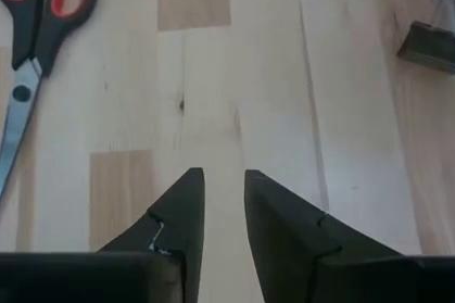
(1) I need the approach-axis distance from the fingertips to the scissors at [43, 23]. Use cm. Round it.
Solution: 13 cm
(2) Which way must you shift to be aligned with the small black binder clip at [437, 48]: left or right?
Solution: Right
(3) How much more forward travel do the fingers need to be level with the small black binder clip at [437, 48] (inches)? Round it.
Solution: 4 in
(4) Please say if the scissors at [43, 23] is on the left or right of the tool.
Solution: Left
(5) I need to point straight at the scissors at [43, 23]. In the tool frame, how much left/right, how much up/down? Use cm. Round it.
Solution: 10 cm to the left, then 4 cm up
